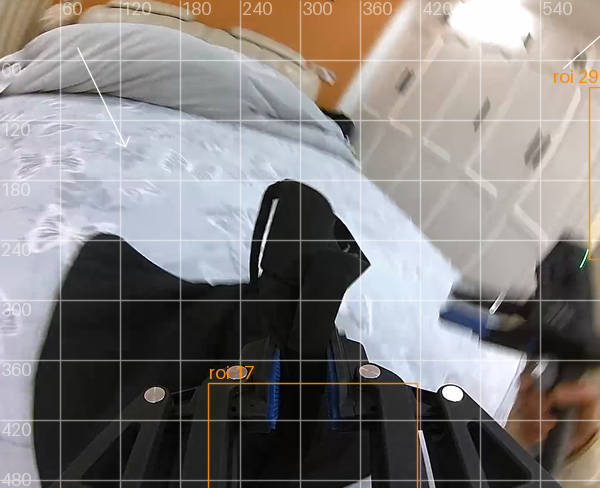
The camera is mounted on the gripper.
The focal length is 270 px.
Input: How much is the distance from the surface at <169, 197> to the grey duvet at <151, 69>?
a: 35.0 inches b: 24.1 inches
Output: b
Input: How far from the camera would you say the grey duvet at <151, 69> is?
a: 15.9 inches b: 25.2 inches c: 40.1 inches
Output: b
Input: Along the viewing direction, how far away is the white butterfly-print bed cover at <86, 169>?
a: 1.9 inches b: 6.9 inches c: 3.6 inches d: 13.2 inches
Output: d
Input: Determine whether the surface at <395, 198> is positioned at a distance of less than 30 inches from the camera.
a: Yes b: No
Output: b
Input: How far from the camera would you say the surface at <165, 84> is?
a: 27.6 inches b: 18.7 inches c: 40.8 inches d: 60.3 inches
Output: a
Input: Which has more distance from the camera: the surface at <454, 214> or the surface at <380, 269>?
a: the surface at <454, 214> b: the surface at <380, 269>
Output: a
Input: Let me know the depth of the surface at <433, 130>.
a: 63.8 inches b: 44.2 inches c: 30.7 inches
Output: a
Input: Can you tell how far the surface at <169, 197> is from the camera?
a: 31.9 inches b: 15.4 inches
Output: b
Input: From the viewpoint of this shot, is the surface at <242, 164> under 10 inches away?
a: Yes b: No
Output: b
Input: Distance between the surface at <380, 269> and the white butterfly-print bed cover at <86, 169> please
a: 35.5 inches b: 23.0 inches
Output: b
